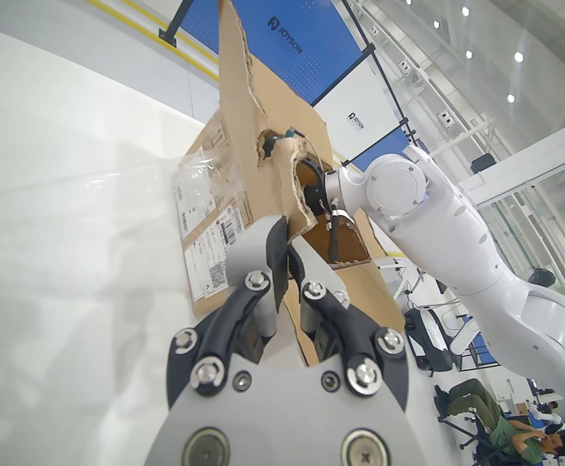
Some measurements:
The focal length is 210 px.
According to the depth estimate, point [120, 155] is 308 millimetres from the camera.
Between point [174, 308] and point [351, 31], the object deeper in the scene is point [351, 31].
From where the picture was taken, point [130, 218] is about 282 millimetres away.
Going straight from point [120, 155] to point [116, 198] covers 80 millimetres.
